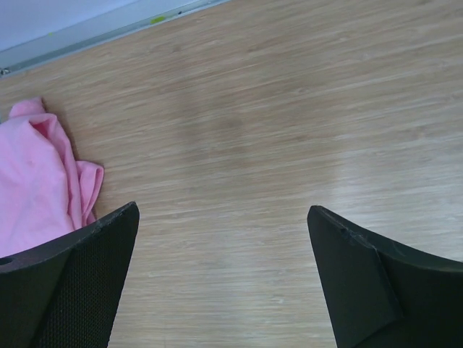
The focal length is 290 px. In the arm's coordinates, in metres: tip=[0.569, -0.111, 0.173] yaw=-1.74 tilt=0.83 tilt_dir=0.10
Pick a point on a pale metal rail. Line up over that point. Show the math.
Pale metal rail: pixel (108, 32)
Going straight down, the gripper lands at: (268, 181)
Gap right in the picture ≈ -0.189 m
Gap up in the picture ≈ 0.171 m
Picture right, in the arm's axes = (cos(yaw), sin(yaw)) = (cos(-1.74), sin(-1.74)) = (-0.168, -0.986)
Picture up, in the arm's axes = (-sin(yaw), cos(yaw)) = (0.986, -0.168)
Move = gap right * picture right + gap up * picture up = -0.189 * (-0.168, -0.986) + 0.171 * (0.986, -0.168) = (0.200, 0.158) m
New position = tip + move = (0.569, -0.111) + (0.200, 0.158) = (0.769, 0.047) m
Distance to move = sqrt(0.200^2 + 0.158^2) = 0.255 m
Lined up already (within 0.02 m)? 0.255 >= 0.02, so no
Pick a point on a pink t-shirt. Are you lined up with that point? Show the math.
Pink t-shirt: pixel (36, 188)
Going straight down, the gripper lands at: (268, 181)
Gap right in the picture ≈ -0.275 m
Gap up in the picture ≈ -0.013 m
Picture right, in the arm's axes = (cos(yaw), sin(yaw)) = (cos(-1.74), sin(-1.74)) = (-0.168, -0.986)
Picture up, in the arm's axes = (-sin(yaw), cos(yaw)) = (0.986, -0.168)
Move = gap right * picture right + gap up * picture up = -0.275 * (-0.168, -0.986) + (-0.013) * (0.986, -0.168) = (0.033, 0.273) m
New position = tip + move = (0.569, -0.111) + (0.033, 0.273) = (0.602, 0.162) m
Distance to move = sqrt(0.033^2 + 0.273^2) = 0.275 m
Lined up (within 0.02 m)? 0.275 >= 0.02, so no
